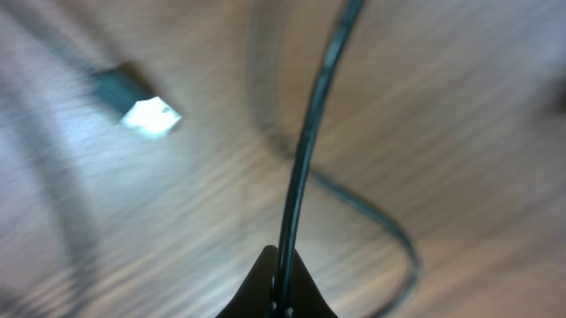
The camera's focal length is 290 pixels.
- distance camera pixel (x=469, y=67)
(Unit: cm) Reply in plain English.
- Along the camera's viewing axis, pixel (x=469, y=67) is 11.8 cm out.
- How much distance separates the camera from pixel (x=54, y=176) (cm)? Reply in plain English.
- The estimated depth of pixel (x=54, y=176) from the camera is 12.4 cm.
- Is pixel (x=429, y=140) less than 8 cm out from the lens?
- No.
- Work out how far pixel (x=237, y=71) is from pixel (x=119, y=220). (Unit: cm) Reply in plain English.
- The estimated distance from pixel (x=119, y=220) to pixel (x=237, y=71) is 8.7 cm.
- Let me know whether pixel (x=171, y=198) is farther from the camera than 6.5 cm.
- Yes.
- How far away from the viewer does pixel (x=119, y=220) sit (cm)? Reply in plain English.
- Along the camera's viewing axis, pixel (x=119, y=220) is 13.2 cm out.
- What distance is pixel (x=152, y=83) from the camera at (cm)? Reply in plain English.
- Looking through the camera, pixel (x=152, y=83) is about 11.4 cm away.
